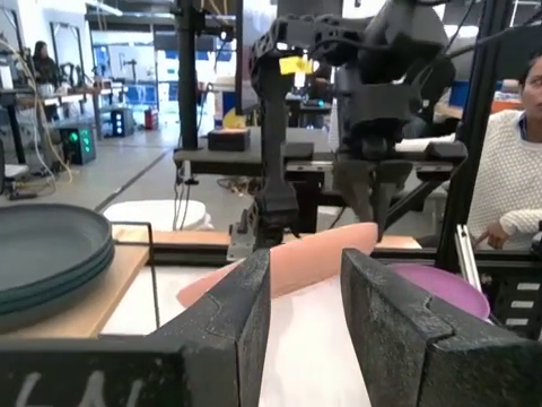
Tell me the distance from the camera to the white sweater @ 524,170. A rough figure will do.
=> Approximately 1122mm.
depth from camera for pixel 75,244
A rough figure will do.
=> 383mm, roughly.
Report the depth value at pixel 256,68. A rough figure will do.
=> Close to 649mm.
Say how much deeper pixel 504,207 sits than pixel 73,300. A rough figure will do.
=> Just about 832mm.
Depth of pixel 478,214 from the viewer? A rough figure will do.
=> About 1240mm.
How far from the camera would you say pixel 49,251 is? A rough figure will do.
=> Roughly 377mm from the viewpoint.
